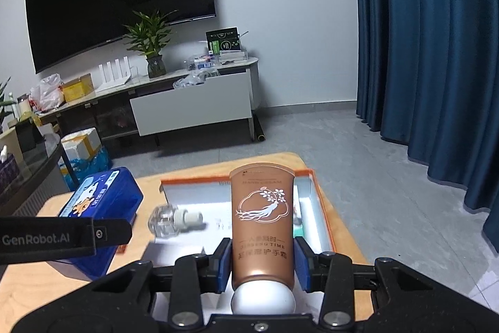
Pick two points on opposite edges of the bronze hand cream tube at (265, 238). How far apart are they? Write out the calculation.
Physical size ~ 3.2 cm
Endpoints: (232, 239), (293, 238)
Size in pixels = sqrt((293 - 232)**2 + (239 - 238)**2) = 61 px
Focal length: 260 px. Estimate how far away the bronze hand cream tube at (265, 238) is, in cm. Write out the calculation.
Depth = focal length * physical size / size in pixels = 260 * 3.2 / 61 = 13.6 cm
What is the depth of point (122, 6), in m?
1.14
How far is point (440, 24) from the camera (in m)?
0.74
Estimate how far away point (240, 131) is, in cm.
157.9
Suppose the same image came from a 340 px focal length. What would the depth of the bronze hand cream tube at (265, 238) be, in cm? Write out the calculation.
Depth = focal length * physical size / size in pixels = 340 * 3.2 / 61 = 17.8 cm
